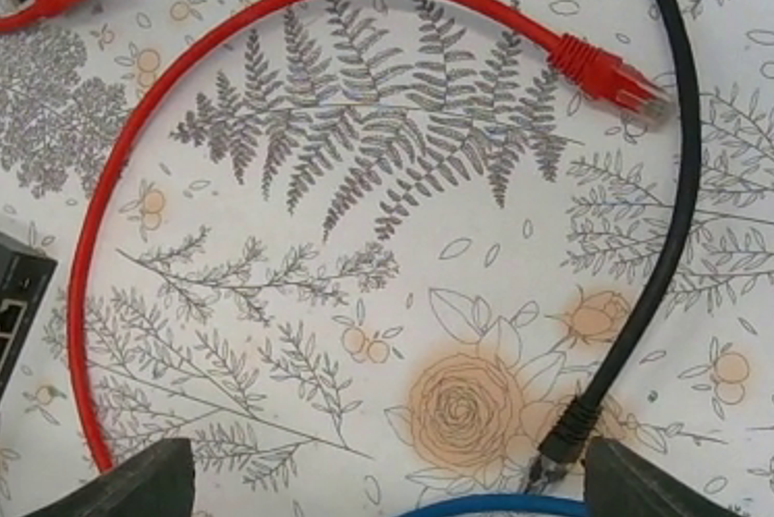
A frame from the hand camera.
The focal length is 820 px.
Measured sideways from the fingers, the position of the red plug near (590,67) is 2.6 in right.
The z-distance from the camera to the red plug near (590,67) is 10.5 in.
